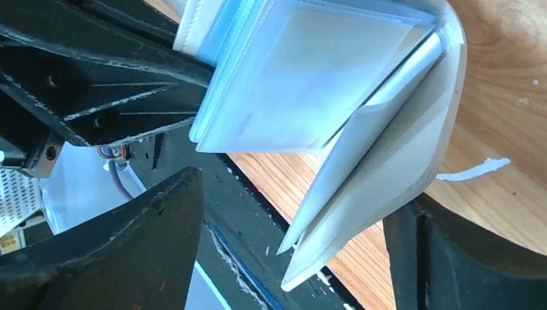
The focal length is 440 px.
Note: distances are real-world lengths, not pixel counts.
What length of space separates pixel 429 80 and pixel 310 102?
4.7cm

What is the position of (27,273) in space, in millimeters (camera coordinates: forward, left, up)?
(66, 34, -16)

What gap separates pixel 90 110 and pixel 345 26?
0.108m

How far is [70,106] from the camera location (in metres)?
0.180

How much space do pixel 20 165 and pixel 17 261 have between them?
0.124 m

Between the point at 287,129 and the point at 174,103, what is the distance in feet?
0.160

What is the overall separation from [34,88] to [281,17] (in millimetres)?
97

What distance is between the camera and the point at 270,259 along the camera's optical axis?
0.997ft

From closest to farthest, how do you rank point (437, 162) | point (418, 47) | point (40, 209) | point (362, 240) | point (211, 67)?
point (437, 162), point (418, 47), point (211, 67), point (362, 240), point (40, 209)

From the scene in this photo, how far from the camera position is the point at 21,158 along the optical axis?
0.612 feet

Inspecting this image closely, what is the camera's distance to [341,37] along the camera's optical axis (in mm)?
136

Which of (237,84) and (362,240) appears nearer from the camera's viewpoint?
(237,84)

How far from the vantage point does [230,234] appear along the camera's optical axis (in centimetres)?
33.7

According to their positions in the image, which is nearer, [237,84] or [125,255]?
[125,255]

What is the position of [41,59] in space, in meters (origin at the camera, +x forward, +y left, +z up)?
(0.166, 0.084, 0.035)

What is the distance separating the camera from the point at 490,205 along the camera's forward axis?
16.5 cm

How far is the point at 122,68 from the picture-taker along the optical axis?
0.556 feet

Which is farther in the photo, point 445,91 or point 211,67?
point 211,67

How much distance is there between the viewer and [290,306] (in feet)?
0.987

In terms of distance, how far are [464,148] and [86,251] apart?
13.7 cm

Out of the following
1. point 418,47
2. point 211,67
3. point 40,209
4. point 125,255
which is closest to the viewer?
point 125,255

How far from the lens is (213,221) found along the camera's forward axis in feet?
1.146

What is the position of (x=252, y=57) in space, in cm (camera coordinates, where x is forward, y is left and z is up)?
(14.3, 0.7, 3.2)
